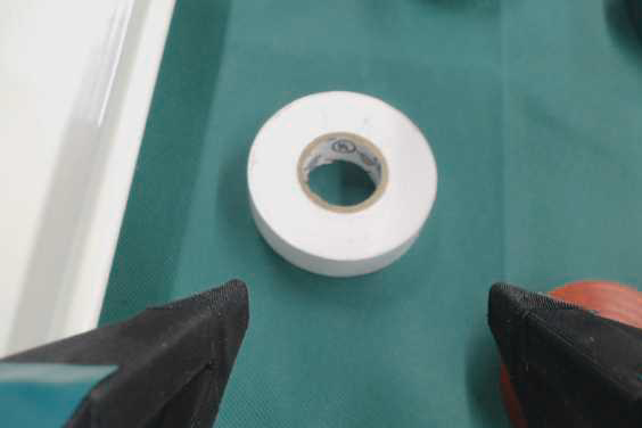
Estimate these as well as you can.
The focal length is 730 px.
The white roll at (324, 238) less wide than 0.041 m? no
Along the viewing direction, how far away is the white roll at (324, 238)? 0.273 m
